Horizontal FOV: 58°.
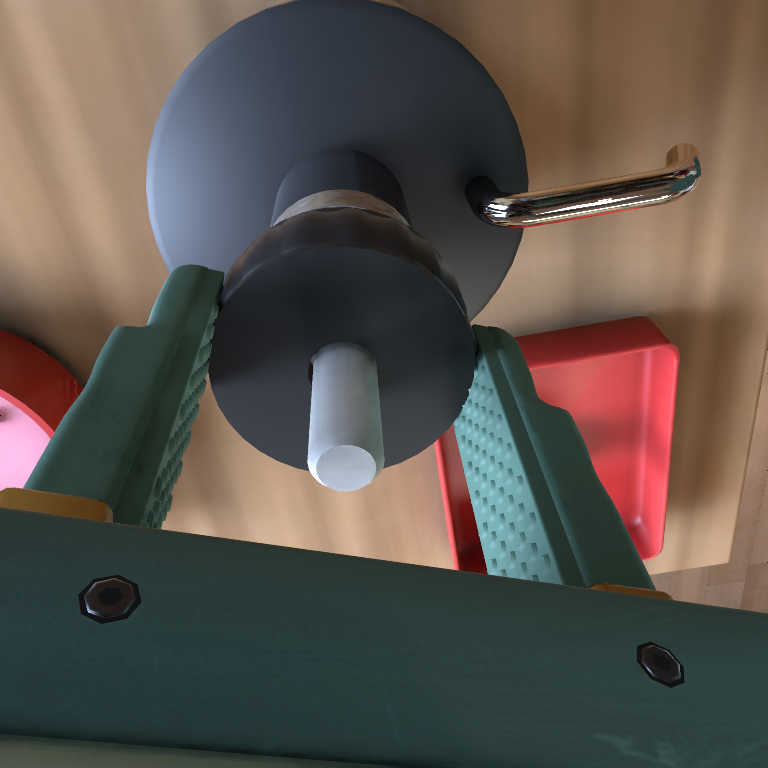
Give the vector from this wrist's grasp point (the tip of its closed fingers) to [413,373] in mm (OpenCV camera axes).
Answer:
(15, 8, -11)

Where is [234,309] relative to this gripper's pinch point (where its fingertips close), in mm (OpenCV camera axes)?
(-19, -4, -21)

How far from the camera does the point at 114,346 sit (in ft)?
0.356

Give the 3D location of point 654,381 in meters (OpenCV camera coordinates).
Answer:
(0.152, -0.001, 0.386)

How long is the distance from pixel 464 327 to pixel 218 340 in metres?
0.048

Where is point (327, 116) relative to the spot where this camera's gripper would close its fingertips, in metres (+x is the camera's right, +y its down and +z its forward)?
(-0.008, -0.069, 0.052)

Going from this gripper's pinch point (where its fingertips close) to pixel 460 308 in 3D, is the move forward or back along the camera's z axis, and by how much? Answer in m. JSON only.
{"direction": "back", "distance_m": 0.018}

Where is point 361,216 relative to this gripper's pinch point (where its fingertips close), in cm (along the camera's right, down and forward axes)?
(0.5, -2.3, -1.4)

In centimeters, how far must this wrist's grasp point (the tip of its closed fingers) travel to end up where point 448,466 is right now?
28.0

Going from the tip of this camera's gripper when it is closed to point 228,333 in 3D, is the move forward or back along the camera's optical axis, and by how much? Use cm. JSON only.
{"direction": "back", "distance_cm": 1.8}

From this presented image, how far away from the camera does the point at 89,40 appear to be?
11.36 inches

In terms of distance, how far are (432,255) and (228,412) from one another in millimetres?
53

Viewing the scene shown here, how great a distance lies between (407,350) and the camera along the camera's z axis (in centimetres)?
13.8

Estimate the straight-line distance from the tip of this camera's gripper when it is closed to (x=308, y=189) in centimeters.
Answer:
5.1

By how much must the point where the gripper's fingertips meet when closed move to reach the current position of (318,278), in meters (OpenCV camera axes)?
(-0.003, -0.009, -0.024)

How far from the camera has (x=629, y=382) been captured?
39.6cm

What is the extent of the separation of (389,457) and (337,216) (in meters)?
0.053

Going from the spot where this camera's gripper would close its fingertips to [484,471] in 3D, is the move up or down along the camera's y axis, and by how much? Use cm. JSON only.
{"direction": "down", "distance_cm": 2.7}

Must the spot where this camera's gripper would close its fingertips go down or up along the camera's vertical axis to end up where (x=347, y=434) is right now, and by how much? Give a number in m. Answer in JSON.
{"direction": "down", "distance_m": 0.019}

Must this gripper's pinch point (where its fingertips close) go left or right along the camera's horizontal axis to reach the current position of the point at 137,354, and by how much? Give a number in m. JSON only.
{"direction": "left", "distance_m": 0.029}
